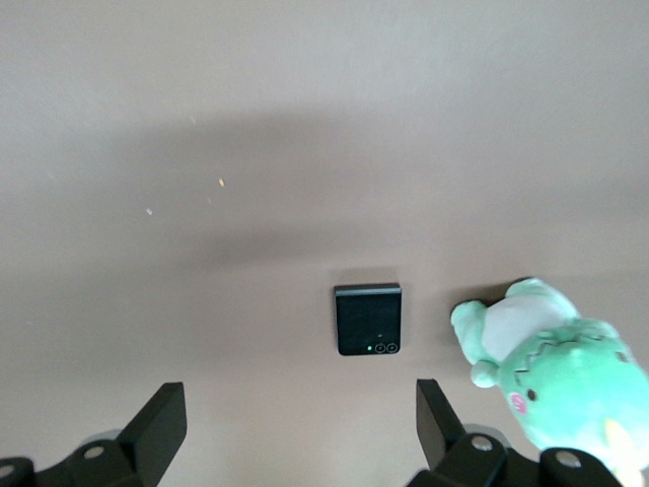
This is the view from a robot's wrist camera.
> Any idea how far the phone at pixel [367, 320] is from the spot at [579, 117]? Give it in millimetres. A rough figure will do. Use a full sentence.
A string stretched from the phone at pixel [367, 320] to the spot at [579, 117] would measure 282 millimetres.
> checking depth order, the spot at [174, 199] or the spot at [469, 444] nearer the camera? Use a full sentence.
Between the spot at [174, 199] and the spot at [469, 444], the lens is nearest to the spot at [469, 444].
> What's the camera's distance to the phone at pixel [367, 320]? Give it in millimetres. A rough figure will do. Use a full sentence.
From the lens, the phone at pixel [367, 320] is about 425 millimetres away.
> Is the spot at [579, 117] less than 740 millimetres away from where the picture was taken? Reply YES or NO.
YES.
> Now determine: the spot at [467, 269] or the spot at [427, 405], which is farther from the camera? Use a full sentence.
Of the spot at [467, 269] and the spot at [427, 405], the camera is farther from the spot at [467, 269].
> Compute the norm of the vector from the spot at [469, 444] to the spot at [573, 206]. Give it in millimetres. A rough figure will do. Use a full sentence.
From the spot at [469, 444] to the spot at [573, 206] it is 364 millimetres.
